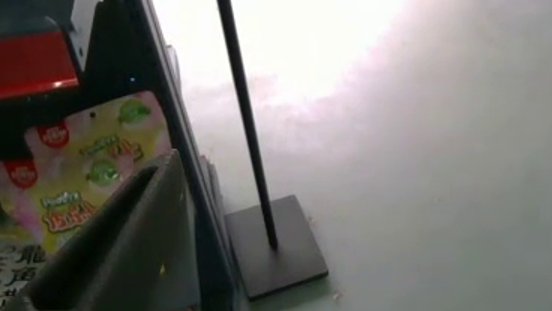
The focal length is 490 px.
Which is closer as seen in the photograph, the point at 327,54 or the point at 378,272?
the point at 378,272

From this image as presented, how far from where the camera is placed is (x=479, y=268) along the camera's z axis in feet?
4.256

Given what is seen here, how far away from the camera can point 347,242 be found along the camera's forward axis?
1398 millimetres

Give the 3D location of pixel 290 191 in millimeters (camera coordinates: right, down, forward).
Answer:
(47, 117, 1550)

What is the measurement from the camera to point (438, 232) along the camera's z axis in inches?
55.01

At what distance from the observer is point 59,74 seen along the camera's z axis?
1.306 ft

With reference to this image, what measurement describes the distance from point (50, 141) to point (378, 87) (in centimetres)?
140.8

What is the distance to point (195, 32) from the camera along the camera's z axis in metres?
2.209

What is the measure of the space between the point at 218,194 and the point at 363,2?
1.311 metres

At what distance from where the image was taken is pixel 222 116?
1.832m

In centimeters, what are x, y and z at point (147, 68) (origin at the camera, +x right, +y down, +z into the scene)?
(-19.0, -12.9, 77.2)

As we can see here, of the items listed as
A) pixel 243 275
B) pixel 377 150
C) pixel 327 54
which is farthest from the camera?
pixel 327 54

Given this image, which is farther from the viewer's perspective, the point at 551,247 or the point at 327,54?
the point at 327,54

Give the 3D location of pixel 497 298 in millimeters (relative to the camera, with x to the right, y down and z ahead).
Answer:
(586, 379, 1225)

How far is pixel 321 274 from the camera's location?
131.4 cm

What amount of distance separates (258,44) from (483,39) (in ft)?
3.189

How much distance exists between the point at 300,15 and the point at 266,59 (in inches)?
14.02

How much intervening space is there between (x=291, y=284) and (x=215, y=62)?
1.090 metres

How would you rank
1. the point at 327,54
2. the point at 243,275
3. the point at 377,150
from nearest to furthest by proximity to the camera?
the point at 243,275 < the point at 377,150 < the point at 327,54

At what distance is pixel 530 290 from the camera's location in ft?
4.042

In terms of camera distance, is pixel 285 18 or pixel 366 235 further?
pixel 285 18

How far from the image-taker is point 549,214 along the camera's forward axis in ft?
4.613

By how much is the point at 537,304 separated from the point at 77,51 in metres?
1.254
